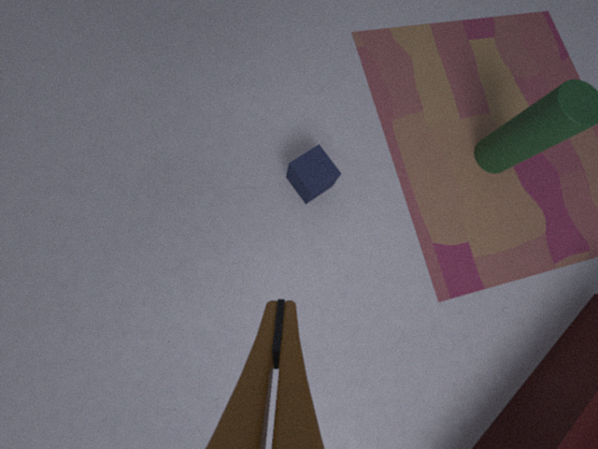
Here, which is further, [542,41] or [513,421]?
[542,41]

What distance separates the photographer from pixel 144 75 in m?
0.25

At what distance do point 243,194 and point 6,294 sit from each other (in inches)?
6.77

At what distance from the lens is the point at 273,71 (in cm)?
27.1

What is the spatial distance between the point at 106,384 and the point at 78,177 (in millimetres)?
148

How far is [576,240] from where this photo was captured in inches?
10.70

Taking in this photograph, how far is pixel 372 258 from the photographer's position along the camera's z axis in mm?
245

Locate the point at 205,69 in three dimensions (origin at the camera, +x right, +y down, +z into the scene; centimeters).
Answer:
(-8.0, -13.2, 26.3)

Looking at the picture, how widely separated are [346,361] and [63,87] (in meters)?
0.30

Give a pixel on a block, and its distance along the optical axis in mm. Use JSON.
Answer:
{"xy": [312, 174], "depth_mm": 224}

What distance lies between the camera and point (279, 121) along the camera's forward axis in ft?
0.86

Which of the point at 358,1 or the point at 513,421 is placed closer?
the point at 513,421

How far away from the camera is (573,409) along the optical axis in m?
0.20

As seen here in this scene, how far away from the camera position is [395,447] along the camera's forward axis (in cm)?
21.7

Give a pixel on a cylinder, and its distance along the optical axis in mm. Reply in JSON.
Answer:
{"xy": [539, 126], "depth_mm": 215}

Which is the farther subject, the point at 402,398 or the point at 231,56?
the point at 231,56

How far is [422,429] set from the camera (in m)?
0.22

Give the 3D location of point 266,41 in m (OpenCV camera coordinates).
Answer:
(-0.029, -0.164, 0.277)

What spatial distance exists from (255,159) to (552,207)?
0.27m
